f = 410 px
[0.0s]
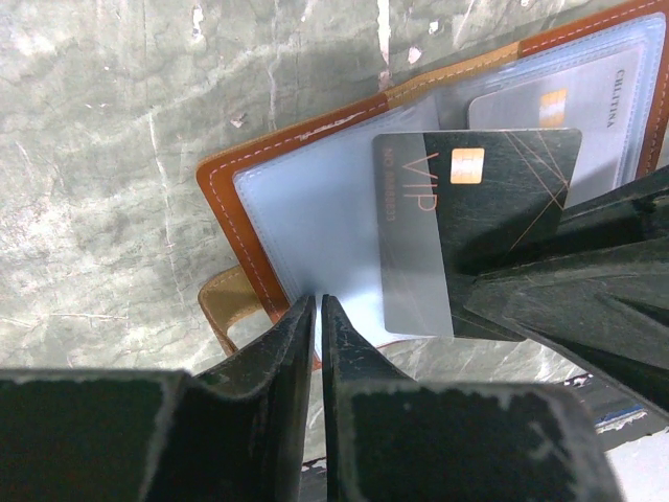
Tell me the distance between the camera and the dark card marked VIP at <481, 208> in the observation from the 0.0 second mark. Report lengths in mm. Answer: approximately 119 millimetres
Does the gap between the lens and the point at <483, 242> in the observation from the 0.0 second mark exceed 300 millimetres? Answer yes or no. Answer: no
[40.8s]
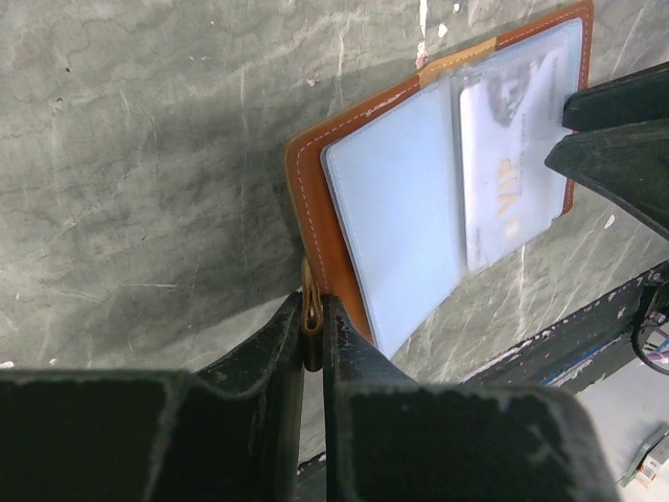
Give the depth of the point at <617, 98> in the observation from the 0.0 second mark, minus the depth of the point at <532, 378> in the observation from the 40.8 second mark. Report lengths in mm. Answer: -188 millimetres
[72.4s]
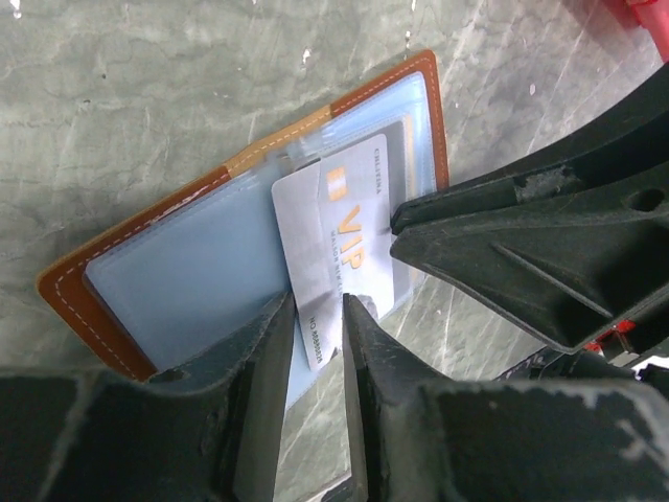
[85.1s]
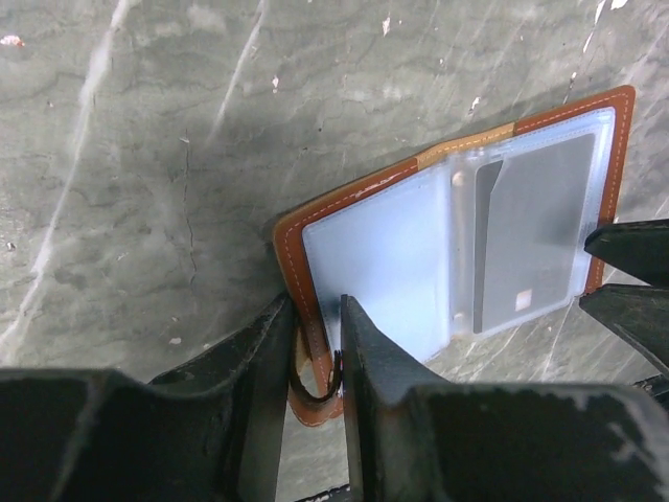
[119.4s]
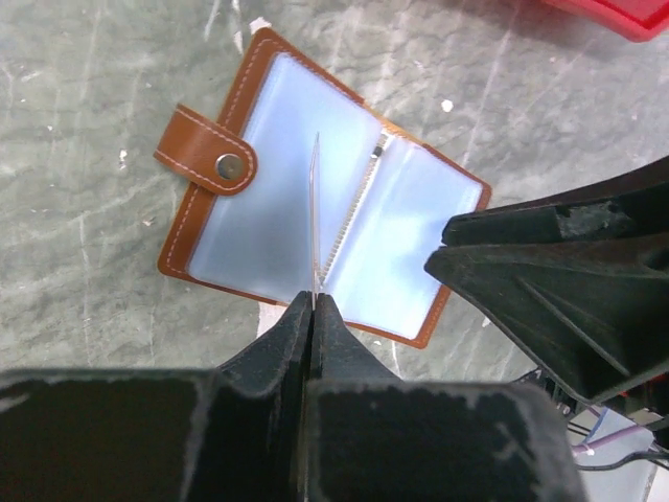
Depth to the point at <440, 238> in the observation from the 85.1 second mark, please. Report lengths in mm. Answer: approximately 160 millimetres
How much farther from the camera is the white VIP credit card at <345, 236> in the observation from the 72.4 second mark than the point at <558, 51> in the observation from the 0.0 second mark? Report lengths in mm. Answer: 39 millimetres
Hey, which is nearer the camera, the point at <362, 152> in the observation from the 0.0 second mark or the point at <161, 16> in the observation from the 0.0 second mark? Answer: the point at <161, 16> in the observation from the 0.0 second mark
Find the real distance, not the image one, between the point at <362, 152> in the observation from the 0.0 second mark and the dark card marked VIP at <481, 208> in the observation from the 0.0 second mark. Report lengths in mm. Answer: approximately 38 millimetres
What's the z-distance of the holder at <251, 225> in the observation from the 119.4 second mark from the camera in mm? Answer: approximately 171 millimetres
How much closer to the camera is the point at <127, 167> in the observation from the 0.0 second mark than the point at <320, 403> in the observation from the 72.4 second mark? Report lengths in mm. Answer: 87 millimetres
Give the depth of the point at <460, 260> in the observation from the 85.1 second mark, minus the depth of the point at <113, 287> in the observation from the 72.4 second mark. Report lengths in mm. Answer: 59 millimetres
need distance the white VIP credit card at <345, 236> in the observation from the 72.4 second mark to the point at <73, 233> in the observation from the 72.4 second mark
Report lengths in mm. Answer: approximately 89 millimetres
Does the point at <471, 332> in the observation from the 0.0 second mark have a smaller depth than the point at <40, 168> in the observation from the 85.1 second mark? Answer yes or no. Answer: no
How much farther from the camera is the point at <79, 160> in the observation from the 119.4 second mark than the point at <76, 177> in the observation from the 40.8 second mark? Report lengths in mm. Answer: 35 millimetres
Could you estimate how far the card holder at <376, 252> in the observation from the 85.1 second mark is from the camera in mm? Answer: approximately 147 millimetres
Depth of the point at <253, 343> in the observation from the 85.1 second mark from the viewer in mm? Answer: approximately 94 millimetres
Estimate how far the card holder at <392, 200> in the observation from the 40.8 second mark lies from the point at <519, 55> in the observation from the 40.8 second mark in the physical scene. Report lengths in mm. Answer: approximately 77 millimetres
